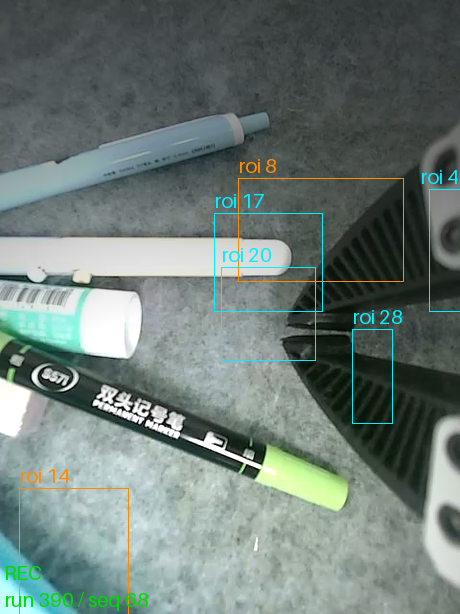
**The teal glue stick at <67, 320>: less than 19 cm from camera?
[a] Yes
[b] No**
[a] Yes

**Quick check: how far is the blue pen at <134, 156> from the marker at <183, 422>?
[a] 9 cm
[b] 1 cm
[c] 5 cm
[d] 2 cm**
[a] 9 cm

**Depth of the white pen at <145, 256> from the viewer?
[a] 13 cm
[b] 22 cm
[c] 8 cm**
[a] 13 cm

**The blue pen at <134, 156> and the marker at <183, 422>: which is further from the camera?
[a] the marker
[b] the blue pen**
[b] the blue pen

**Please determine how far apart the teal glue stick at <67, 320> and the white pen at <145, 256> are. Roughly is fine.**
3 cm

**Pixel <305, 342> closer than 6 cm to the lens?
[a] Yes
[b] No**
[b] No

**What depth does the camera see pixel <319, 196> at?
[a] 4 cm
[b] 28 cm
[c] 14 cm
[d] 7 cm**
[c] 14 cm

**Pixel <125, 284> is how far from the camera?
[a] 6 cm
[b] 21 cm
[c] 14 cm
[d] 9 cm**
[c] 14 cm

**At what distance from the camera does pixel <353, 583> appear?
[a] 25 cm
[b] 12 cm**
[b] 12 cm

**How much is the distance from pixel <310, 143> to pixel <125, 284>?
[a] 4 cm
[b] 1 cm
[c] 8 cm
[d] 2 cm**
[c] 8 cm

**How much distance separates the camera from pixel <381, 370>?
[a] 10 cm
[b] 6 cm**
[a] 10 cm

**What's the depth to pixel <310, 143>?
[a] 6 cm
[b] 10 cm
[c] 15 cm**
[c] 15 cm

